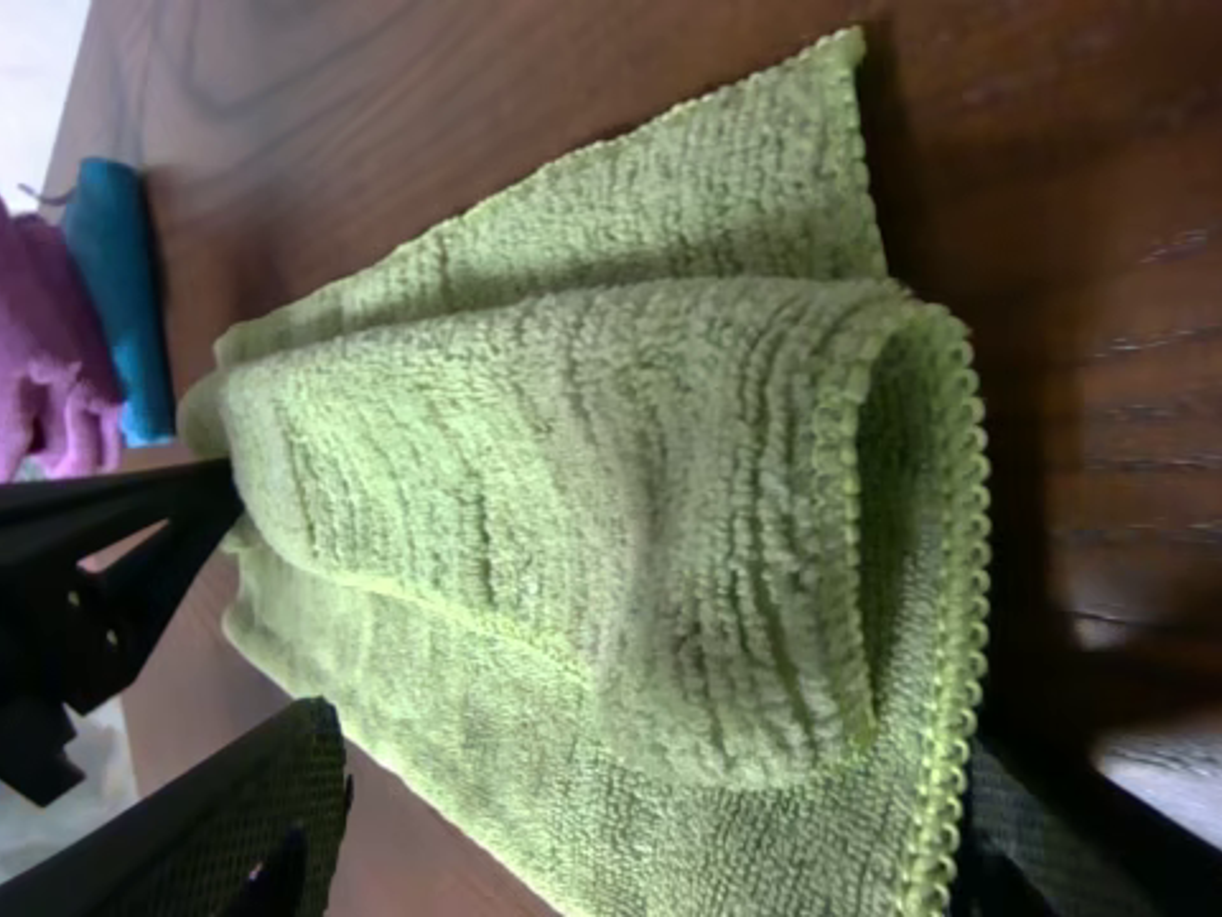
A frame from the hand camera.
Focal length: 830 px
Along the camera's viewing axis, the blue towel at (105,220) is 0.397m out.
